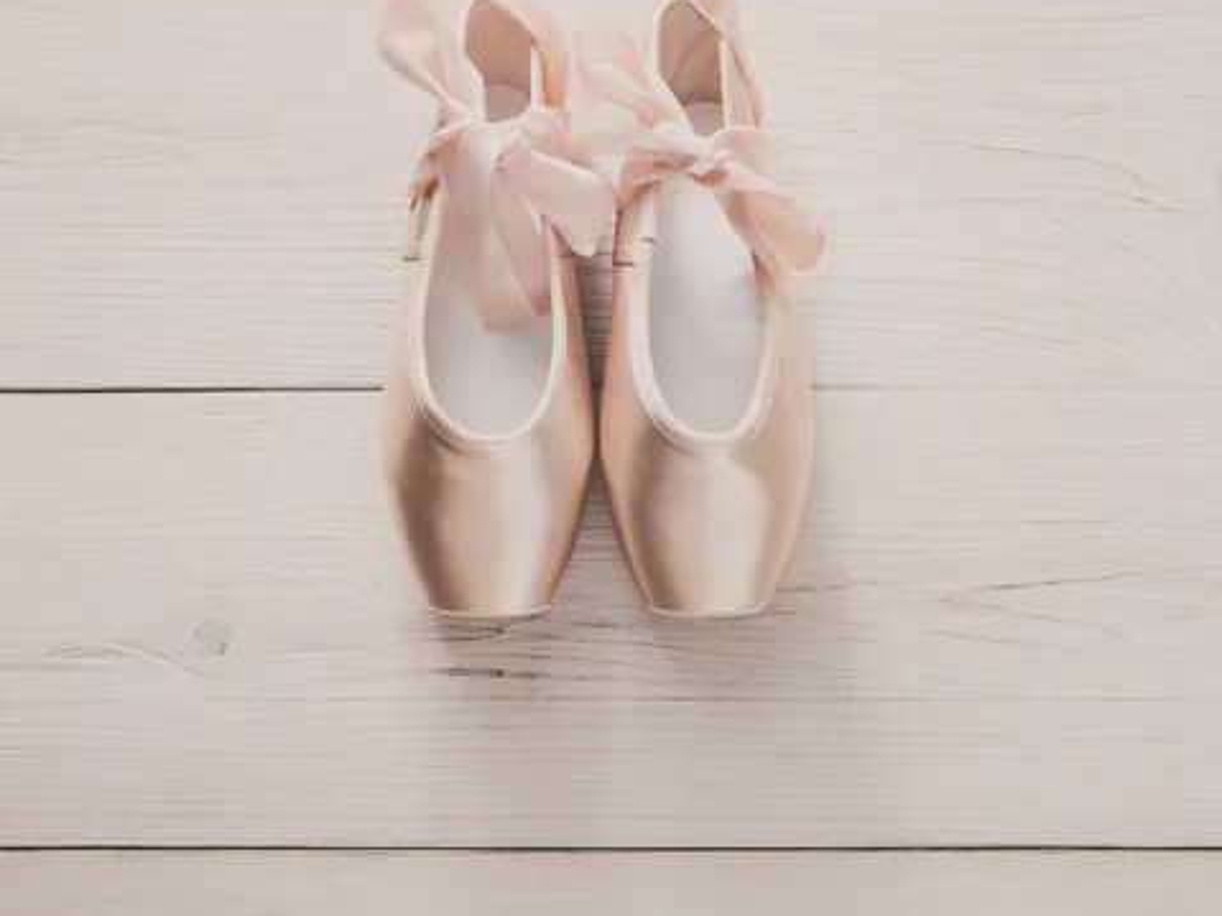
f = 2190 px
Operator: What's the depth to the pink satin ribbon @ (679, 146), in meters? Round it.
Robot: 0.80 m
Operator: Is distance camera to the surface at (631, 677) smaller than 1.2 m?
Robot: yes
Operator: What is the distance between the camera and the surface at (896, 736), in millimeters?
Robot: 846 mm
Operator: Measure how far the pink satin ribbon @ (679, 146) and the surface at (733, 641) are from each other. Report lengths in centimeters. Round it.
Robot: 19 cm
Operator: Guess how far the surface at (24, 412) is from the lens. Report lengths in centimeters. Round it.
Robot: 86 cm
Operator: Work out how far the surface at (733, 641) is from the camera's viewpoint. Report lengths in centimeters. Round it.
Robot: 85 cm
